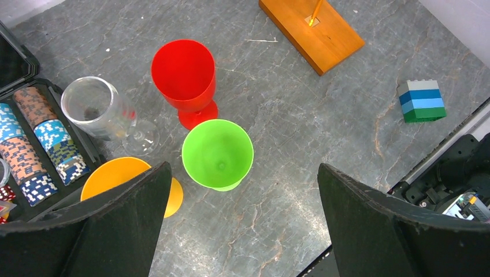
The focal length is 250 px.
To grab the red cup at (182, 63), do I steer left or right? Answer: left
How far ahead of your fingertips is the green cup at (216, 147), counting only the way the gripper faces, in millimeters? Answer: 146
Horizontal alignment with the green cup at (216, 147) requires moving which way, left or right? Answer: left
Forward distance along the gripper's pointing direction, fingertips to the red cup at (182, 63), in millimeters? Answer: 230
